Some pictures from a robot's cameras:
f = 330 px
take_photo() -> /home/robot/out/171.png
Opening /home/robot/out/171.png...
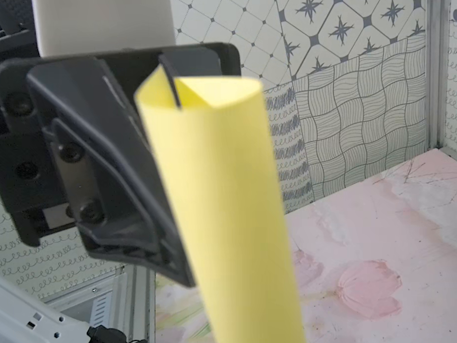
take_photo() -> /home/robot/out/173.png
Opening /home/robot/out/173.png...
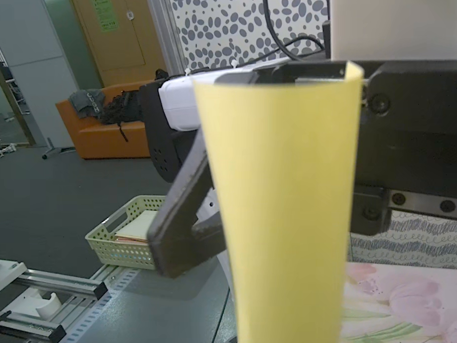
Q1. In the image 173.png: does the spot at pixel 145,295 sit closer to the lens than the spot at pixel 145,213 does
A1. Yes

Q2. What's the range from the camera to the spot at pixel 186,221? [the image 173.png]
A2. Maybe 10.1 cm.

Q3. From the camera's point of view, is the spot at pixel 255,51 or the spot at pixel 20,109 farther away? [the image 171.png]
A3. the spot at pixel 255,51

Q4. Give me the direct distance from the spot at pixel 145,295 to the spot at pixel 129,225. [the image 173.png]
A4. Looks like 27.6 cm.

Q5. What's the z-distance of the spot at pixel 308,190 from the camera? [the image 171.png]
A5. 79.6 cm, roughly.

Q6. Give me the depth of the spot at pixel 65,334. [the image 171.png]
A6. 44.3 cm from the camera.

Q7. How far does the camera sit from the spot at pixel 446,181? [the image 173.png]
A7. About 11.8 cm from the camera.

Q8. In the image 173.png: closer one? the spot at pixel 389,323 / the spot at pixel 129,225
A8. The spot at pixel 389,323 is closer.

